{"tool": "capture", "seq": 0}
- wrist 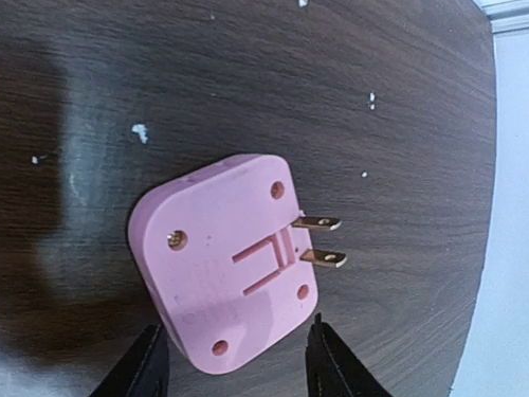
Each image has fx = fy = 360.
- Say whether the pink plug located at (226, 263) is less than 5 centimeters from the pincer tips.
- Yes.
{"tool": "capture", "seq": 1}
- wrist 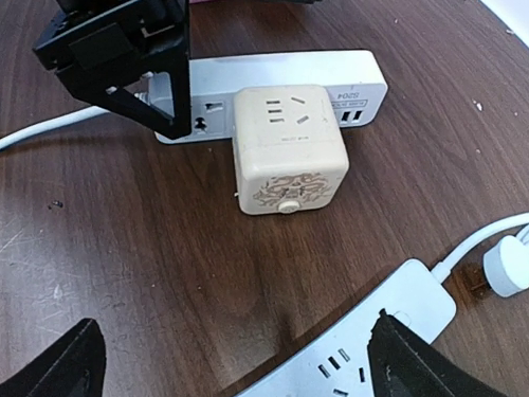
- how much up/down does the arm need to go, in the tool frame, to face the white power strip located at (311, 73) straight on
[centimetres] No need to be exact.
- Up: 4 centimeters.
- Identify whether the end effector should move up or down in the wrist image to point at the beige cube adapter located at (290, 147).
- Up.
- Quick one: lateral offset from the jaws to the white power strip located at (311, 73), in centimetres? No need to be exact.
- Right: 5 centimeters.
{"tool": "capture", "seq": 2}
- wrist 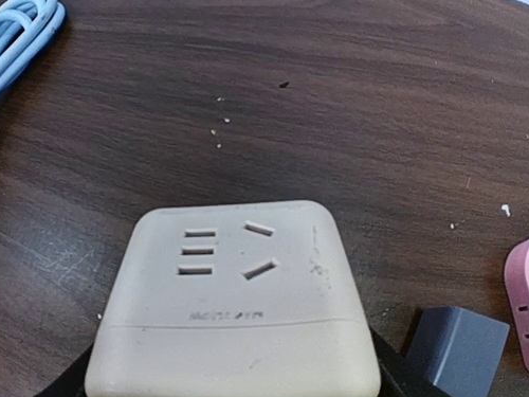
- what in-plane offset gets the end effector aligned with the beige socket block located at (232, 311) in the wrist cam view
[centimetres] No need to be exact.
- Left: 0 centimeters, up: 3 centimeters.
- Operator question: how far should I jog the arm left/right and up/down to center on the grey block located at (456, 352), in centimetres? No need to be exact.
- Right: 7 centimeters, down: 1 centimeter.
